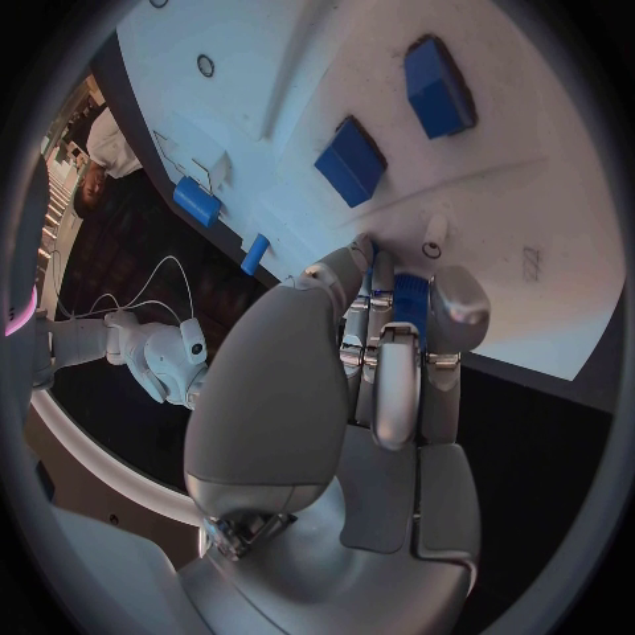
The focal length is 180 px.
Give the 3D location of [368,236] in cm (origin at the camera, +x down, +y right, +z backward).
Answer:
(-4.3, 3.1, -10.9)

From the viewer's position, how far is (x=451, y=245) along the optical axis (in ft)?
0.245

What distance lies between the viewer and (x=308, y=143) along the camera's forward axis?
0.067 meters

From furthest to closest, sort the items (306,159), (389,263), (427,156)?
(389,263) > (306,159) > (427,156)

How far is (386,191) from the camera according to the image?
0.068 metres

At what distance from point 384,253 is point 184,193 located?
8.62 inches

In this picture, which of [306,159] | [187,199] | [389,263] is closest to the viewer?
[306,159]

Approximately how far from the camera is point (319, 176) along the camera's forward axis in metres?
0.082

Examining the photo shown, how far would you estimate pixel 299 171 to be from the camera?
0.085 m

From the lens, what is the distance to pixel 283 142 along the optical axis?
0.254 feet

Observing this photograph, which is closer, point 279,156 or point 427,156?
point 427,156

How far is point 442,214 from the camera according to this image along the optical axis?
6.6 cm

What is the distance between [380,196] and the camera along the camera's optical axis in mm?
73

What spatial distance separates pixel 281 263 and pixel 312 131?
0.599 feet

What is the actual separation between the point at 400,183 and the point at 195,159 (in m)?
0.136

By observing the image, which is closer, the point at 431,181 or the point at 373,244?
the point at 431,181

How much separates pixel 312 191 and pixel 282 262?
14.0 cm

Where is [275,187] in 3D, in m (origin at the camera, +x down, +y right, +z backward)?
(-0.076, -0.032, -0.116)

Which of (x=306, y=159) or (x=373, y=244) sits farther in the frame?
(x=373, y=244)

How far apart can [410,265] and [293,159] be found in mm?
88

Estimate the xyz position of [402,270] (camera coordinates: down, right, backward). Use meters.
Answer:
(-0.027, 0.059, -0.119)

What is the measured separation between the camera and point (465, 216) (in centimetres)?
5.8

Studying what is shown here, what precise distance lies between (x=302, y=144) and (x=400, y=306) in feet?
0.348
